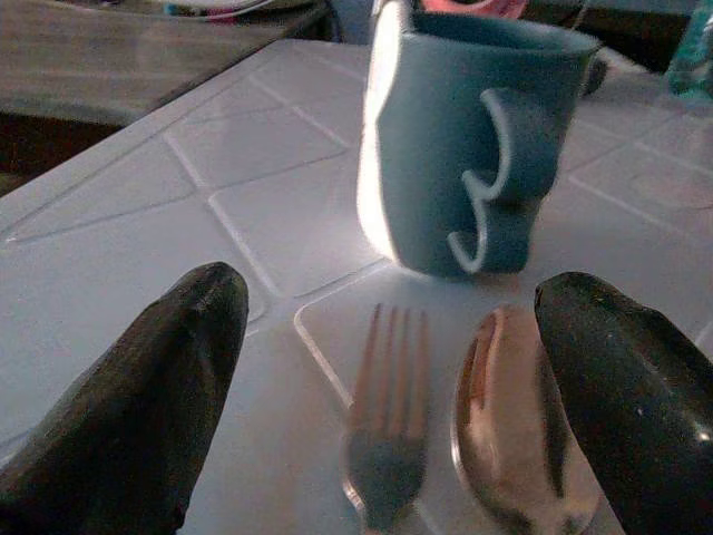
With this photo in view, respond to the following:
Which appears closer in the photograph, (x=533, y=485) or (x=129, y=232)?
(x=533, y=485)

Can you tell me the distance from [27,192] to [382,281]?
159 mm

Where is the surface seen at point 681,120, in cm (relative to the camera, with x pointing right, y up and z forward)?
(26.4, 11.6, 36.6)

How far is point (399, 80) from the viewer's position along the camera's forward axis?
14.2cm

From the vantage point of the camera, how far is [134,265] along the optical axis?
6.50 inches

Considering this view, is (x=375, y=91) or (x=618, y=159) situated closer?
(x=375, y=91)

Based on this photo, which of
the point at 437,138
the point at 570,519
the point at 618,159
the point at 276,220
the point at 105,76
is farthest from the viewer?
the point at 105,76

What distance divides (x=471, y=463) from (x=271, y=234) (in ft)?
0.40

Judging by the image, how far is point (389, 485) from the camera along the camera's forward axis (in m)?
0.11

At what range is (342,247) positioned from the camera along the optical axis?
189mm

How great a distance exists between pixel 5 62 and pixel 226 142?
30.7 cm

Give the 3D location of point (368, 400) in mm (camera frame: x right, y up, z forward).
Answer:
(3, -38, 124)

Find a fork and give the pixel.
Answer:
[384,419]

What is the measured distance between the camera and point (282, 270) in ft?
0.57

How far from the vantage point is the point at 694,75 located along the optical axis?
1.327ft

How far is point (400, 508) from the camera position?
102 mm

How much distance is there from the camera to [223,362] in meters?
0.09

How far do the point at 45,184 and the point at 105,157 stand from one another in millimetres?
33
